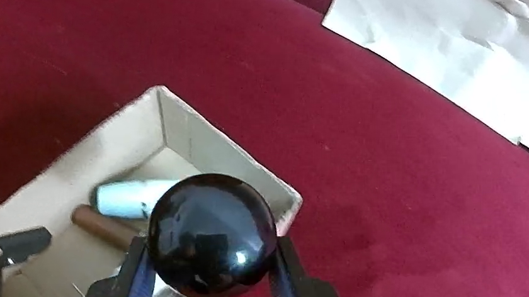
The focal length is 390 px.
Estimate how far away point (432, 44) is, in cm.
33.7
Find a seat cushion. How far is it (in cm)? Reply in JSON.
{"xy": [441, 229], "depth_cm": 25.9}
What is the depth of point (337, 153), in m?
0.302
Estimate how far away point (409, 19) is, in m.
0.342
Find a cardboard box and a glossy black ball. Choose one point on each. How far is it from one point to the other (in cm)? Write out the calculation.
Cardboard box: at (155, 138), depth: about 28.7 cm
Glossy black ball: at (211, 238), depth: about 9.6 cm
Offset in the image plane: about 5.2 cm
Depth offset = 28.7 - 9.6 = 19.1 cm
Straight-line distance = sqrt(offset in the image plane^2 + depth offset^2) = sqrt(5.2^2 + 19.1^2) = 19.8 cm
